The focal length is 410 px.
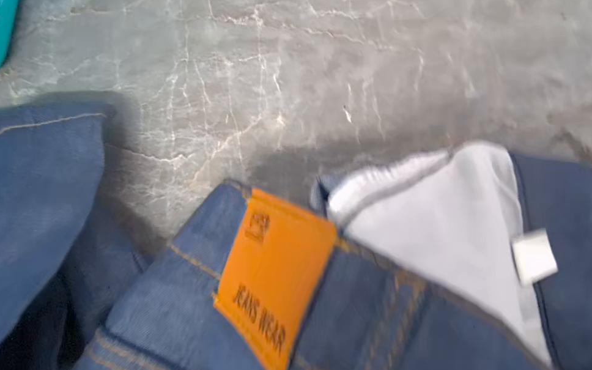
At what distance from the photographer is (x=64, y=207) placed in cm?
22.6

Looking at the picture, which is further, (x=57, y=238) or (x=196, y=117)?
(x=196, y=117)

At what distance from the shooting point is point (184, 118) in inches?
9.76

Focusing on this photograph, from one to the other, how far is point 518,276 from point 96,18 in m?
0.273

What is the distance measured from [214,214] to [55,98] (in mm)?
143

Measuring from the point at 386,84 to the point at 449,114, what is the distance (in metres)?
0.036

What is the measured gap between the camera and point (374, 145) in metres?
0.212

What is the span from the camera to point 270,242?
0.159 metres

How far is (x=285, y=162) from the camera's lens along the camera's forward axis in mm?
225

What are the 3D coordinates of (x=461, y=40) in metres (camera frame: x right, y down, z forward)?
(0.084, -0.067, 0.208)

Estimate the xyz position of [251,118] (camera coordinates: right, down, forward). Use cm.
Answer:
(-2.2, -3.2, 23.5)

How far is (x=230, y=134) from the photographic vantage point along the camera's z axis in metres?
0.238

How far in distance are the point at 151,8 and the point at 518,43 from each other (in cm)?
20.3

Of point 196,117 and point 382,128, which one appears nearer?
point 382,128

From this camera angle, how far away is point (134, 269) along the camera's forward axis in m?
0.238

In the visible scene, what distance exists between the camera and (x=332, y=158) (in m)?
0.218

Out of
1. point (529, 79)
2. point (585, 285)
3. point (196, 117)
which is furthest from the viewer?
point (196, 117)

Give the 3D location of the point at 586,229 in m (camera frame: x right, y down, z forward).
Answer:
(0.136, 0.019, 0.175)

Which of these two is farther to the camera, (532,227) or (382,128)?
(382,128)

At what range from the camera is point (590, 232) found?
0.174 m

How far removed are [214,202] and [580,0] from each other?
197 millimetres

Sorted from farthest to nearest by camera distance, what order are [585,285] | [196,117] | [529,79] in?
[196,117] → [529,79] → [585,285]

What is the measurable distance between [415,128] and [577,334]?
0.120m
